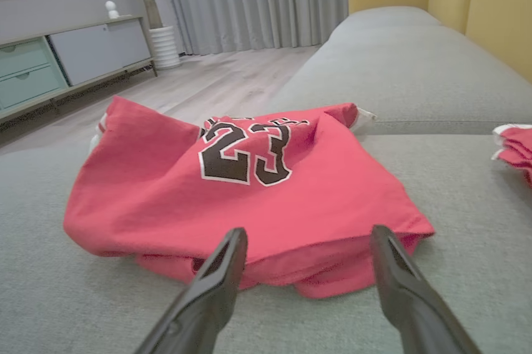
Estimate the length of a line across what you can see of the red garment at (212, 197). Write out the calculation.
True span ≈ 24.2 cm
Opposite edges: (71, 193), (411, 203)
Span in the image = √((411 − 71)² + (203 − 193)²) = 340 px
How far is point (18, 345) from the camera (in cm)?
17.9
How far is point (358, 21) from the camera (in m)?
1.709
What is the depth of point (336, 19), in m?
3.105
